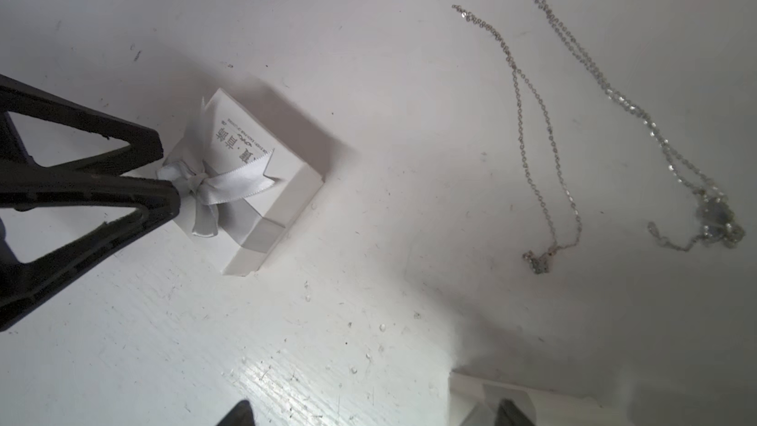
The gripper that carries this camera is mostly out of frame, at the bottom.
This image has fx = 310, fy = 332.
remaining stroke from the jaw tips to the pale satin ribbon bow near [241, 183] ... 103 mm
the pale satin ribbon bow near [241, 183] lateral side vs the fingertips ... left
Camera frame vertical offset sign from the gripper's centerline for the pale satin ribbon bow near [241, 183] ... up
